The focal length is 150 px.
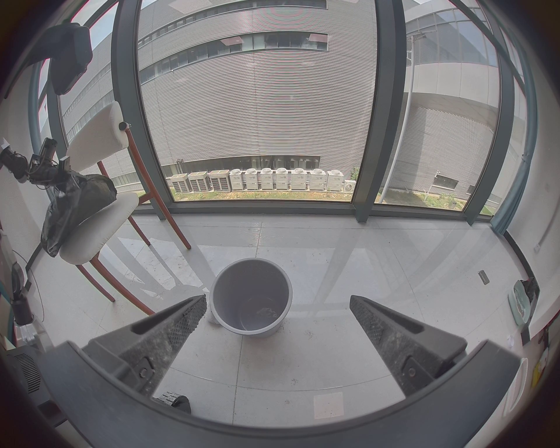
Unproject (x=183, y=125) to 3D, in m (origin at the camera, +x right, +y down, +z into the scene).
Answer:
(-0.641, -0.675, 0.806)

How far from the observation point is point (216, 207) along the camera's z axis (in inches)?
41.56

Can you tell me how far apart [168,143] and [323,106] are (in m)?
1.066

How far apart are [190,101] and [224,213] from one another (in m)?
0.806

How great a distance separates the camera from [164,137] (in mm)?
826

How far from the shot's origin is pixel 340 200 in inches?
43.10

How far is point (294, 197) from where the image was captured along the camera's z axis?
3.568 feet

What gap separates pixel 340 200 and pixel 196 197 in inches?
44.39

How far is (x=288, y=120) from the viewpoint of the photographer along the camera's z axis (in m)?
0.797

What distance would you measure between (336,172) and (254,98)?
70.8 cm

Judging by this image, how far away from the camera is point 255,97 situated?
71.3 cm

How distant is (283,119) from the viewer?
795mm

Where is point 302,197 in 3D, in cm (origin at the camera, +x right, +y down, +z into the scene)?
(17.8, -20.2, 108.8)

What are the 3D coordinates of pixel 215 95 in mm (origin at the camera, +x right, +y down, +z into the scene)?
(-376, -783, 693)

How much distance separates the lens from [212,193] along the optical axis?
109.9cm

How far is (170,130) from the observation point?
806 mm

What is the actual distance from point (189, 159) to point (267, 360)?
4.096 feet
